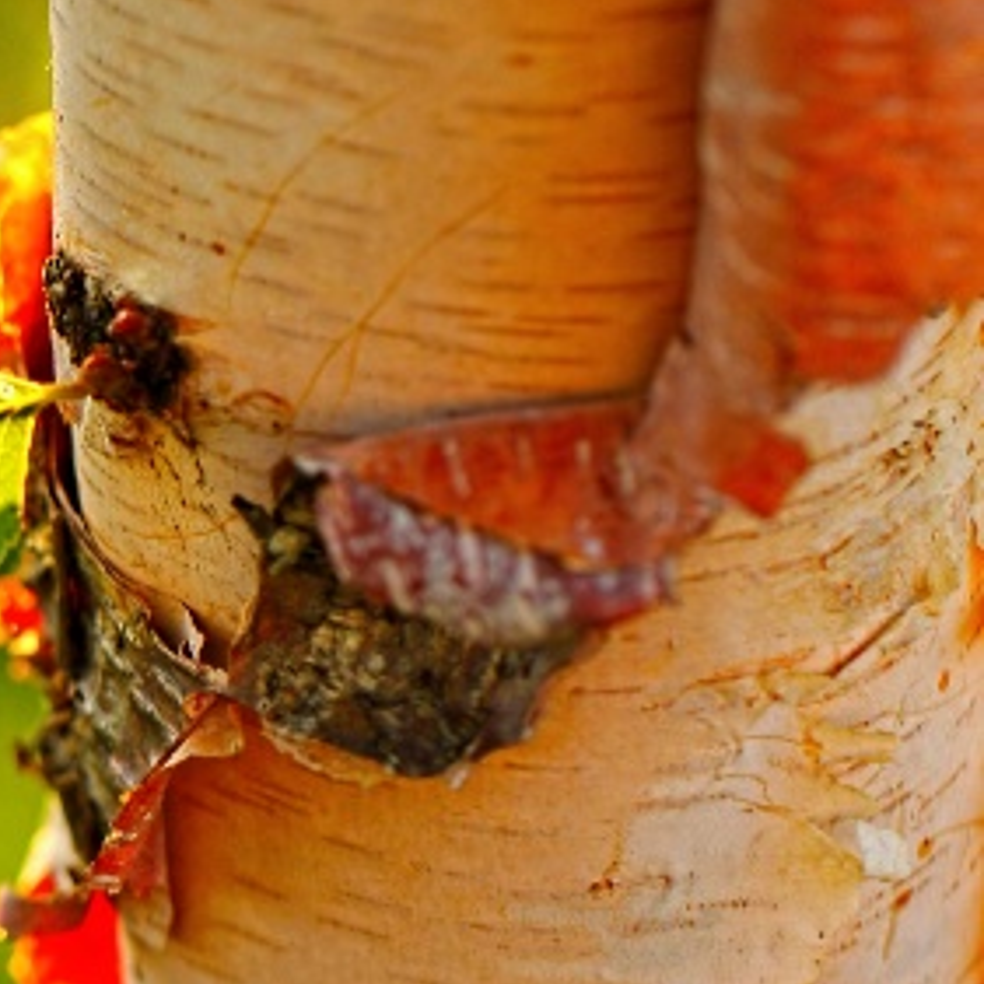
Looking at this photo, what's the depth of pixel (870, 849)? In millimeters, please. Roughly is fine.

280

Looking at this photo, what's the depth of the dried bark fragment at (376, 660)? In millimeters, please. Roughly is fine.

266

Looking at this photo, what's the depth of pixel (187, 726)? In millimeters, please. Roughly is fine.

277

